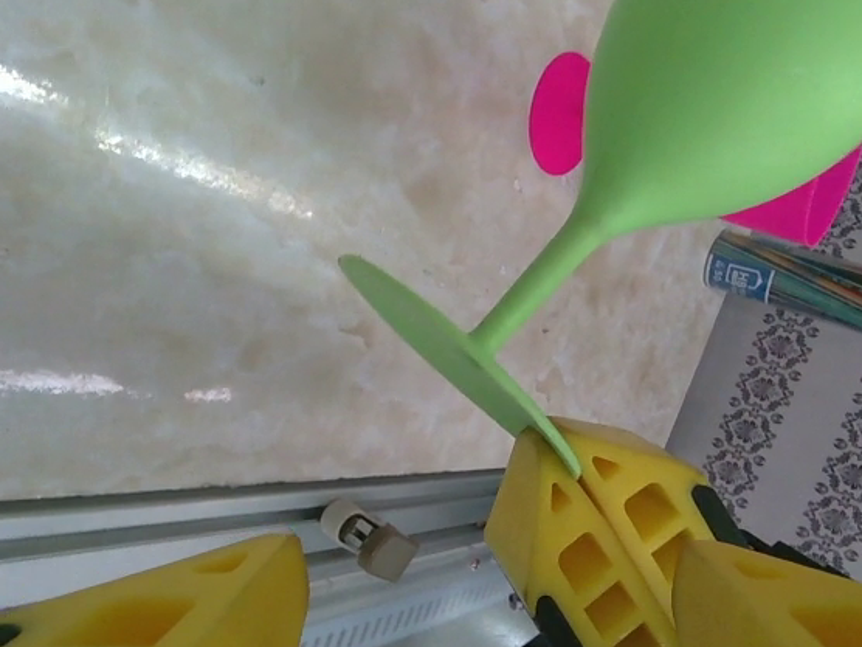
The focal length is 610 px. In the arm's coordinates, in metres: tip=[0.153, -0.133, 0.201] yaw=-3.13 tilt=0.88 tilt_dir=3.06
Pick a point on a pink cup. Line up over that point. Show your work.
Pink cup: at (800, 214)
Spot straight below the gripper: (48, 259)
Offset right in the picture ~ 0.258 m
Offset up in the picture ~ -0.013 m (measured in the arm's xy plane; from this camera angle, the point appears above the landing spot)
Picture right, in the arm's axes = (cos(yaw), sin(yaw)) = (cos(-3.13), sin(-3.13)) = (-1.000, -0.012)
Picture up, in the arm's axes = (-sin(yaw), cos(yaw)) = (0.012, -1.000)
Move = offset right * picture right + offset up * picture up = 0.258 * (-1.000, -0.012) + (-0.013) * (0.012, -1.000) = (-0.258, 0.010) m
New position = tip + move = (0.153, -0.133) + (-0.258, 0.010) = (-0.105, -0.123) m
Distance to move = sqrt((-0.258)**2 + 0.010**2) = 0.258 m
Lined up before moving (within 0.02 m)? 0.258 >= 0.02, so no
